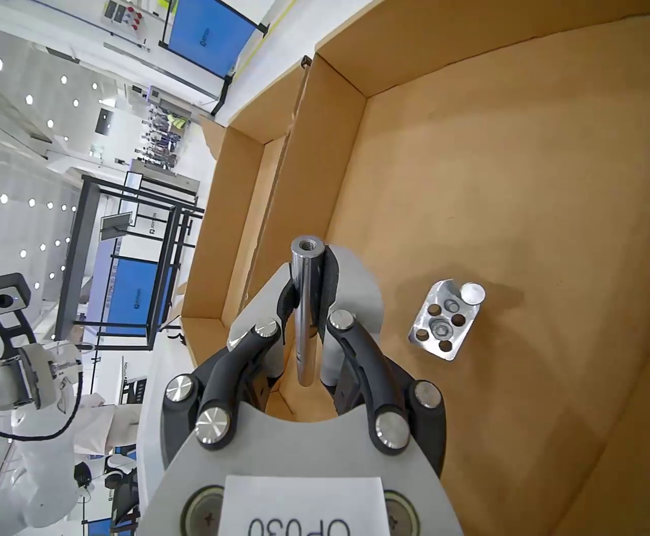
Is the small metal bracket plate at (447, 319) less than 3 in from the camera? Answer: No
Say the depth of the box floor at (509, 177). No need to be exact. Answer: About 13 cm
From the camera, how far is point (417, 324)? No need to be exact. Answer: About 14 cm
